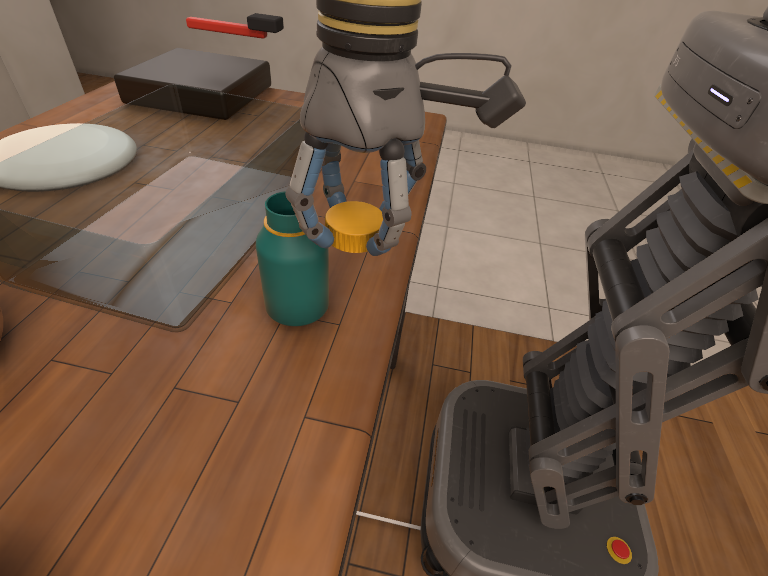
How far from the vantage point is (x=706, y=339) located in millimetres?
549

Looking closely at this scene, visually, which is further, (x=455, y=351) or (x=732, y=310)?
(x=455, y=351)

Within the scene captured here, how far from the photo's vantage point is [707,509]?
1157 mm

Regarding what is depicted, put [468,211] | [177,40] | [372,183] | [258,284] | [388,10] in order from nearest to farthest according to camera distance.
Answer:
[388,10], [258,284], [372,183], [468,211], [177,40]

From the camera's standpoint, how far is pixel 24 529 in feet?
0.942

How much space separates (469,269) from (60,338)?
5.212 feet

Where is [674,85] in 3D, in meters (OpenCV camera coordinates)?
(0.292, -0.204, 0.427)

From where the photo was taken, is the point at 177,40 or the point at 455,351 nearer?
the point at 455,351

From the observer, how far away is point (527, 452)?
88.8cm

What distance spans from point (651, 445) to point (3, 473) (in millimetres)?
725

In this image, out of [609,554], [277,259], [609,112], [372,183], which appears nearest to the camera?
[277,259]

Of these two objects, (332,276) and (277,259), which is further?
(332,276)

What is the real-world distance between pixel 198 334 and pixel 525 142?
9.605ft

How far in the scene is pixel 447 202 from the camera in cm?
223.5

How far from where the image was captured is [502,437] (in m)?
0.997

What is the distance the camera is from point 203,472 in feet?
1.063

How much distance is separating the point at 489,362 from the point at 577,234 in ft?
3.333

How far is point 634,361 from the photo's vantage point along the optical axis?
50.4cm

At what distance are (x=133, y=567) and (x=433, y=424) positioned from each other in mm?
1076

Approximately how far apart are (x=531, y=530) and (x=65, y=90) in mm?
2689

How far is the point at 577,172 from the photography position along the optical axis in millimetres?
2625

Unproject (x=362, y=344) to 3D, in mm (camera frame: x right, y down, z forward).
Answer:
(-22, 57, 429)

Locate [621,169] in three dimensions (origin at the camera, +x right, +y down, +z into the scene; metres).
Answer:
(1.514, -0.756, 2.708)
